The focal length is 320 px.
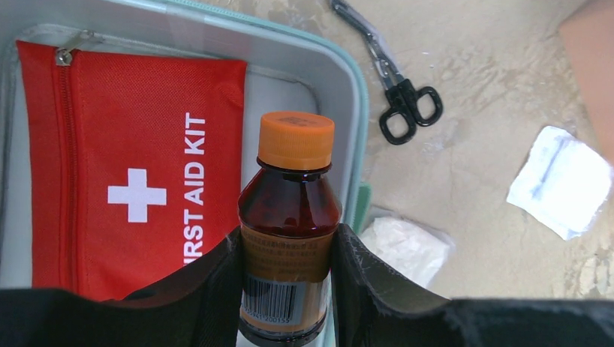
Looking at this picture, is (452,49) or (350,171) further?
(452,49)

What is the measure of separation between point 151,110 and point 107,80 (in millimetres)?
31

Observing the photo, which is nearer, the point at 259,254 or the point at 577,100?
the point at 259,254

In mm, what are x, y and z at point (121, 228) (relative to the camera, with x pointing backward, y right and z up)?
(-216, -124, -37)

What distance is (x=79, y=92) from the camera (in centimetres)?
20.1

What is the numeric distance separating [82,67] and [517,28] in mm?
361

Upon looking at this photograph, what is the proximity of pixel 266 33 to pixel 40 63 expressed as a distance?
142 millimetres

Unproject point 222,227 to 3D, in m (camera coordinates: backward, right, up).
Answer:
(-0.229, -0.060, -0.038)

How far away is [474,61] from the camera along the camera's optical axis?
0.967 feet

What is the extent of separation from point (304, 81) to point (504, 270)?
0.925 feet

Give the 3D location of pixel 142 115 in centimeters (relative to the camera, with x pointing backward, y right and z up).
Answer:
(-21.0, -10.6, 3.7)

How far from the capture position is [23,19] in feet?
0.63

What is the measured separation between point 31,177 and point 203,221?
10.8 centimetres

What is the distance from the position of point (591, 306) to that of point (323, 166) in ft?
0.30

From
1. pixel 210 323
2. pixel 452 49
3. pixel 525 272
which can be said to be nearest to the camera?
pixel 210 323

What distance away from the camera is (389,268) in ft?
0.32

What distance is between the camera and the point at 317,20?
0.847 feet

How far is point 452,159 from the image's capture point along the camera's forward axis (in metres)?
0.30

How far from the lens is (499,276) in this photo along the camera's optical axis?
0.33 metres

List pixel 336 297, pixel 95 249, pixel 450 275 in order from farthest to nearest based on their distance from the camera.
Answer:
1. pixel 450 275
2. pixel 95 249
3. pixel 336 297

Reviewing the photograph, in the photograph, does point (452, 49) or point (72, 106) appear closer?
point (72, 106)

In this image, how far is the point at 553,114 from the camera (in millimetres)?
323

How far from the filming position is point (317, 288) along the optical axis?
0.13 metres
